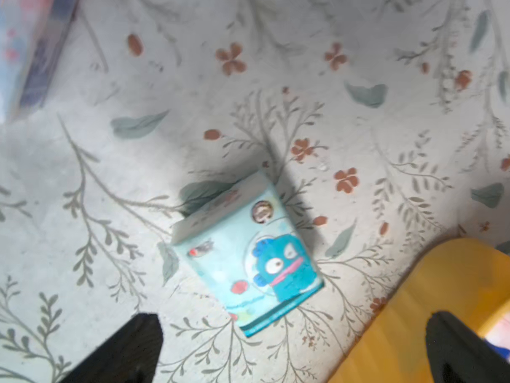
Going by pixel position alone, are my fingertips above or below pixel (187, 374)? above
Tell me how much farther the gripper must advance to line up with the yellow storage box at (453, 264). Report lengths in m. 0.076
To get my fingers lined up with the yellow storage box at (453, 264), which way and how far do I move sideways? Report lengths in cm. 10.8 right
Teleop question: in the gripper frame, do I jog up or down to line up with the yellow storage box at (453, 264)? down
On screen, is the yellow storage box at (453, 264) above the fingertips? yes
